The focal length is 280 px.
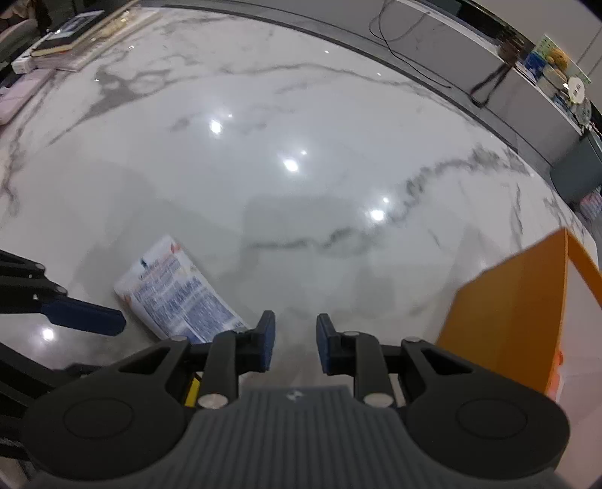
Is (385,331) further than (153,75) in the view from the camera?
No

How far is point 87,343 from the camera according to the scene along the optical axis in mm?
158

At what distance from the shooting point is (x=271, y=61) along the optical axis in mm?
304

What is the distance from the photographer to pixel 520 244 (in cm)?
25.0

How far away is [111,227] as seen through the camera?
194 mm

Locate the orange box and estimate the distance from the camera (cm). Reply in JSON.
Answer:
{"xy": [516, 312], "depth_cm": 12.2}

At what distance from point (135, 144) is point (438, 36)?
149.9 cm

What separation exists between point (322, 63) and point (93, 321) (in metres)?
0.38

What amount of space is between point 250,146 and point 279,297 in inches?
5.50

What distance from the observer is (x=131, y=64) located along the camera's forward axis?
0.28m

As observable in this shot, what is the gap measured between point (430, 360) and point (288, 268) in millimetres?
134

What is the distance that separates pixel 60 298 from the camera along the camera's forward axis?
118 millimetres

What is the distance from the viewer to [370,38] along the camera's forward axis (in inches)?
45.98

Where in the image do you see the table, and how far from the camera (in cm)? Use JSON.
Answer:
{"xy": [301, 124], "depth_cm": 26.1}

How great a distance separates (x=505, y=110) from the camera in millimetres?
1056

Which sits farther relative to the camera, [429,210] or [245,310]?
[429,210]

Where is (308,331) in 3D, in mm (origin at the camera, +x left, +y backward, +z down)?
(-8, -188, 53)

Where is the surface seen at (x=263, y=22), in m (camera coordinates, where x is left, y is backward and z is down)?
(0.057, -0.359, -0.394)

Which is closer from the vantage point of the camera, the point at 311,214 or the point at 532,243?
the point at 311,214
